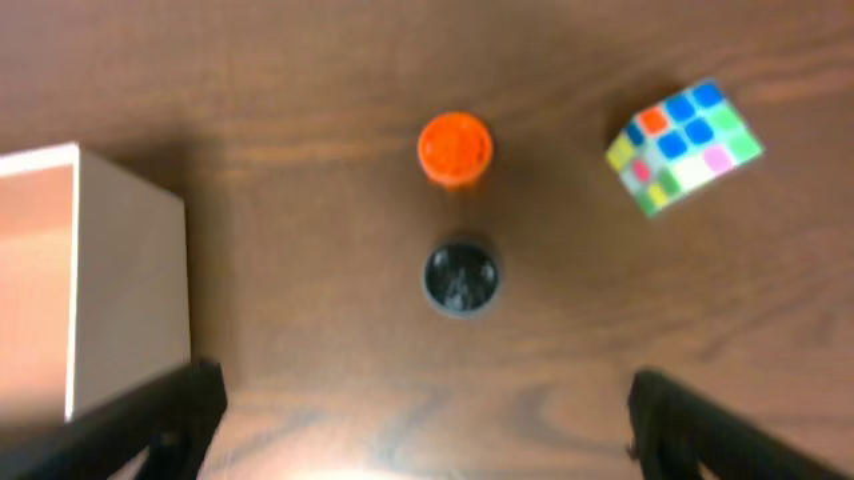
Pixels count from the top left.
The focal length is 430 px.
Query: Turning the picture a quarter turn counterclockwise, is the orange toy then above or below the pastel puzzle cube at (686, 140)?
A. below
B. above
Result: A
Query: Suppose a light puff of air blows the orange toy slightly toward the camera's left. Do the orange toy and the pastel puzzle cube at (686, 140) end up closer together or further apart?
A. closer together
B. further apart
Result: B
